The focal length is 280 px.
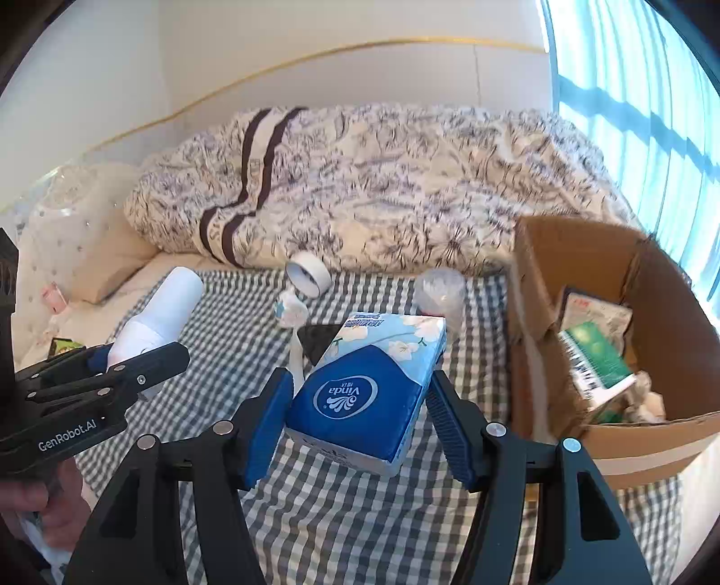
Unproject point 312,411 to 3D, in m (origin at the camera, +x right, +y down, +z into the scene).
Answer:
(-0.018, 0.041, 0.098)

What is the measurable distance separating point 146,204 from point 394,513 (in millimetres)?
1041

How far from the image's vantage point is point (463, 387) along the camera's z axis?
29.4cm

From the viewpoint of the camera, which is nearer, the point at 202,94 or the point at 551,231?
the point at 551,231

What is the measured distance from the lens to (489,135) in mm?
513

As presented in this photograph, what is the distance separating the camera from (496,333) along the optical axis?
342 millimetres

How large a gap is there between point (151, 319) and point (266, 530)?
0.212 m

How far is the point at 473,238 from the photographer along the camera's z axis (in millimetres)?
423

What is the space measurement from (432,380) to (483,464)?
45 mm

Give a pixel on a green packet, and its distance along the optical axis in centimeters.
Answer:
[594,356], 19.0 centimeters

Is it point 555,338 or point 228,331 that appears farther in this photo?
point 228,331

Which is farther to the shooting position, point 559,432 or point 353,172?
point 353,172

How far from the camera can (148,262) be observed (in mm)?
787

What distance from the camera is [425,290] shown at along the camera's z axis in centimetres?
32.8

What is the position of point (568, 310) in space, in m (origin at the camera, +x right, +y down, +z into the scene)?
(0.260, 0.011, 0.275)

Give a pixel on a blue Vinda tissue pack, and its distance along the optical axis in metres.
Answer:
(365, 387), 0.101 metres

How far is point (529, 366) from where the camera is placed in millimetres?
205

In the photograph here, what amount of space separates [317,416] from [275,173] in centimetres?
76.7

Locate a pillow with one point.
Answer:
(81,234)

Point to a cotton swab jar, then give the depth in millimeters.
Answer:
[441,293], 316 millimeters

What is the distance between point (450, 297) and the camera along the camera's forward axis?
0.312 m

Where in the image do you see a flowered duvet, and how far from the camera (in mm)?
(383, 180), 570 mm

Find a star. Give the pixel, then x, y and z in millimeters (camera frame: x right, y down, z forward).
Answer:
(290, 313), at (-103, 17, 407)
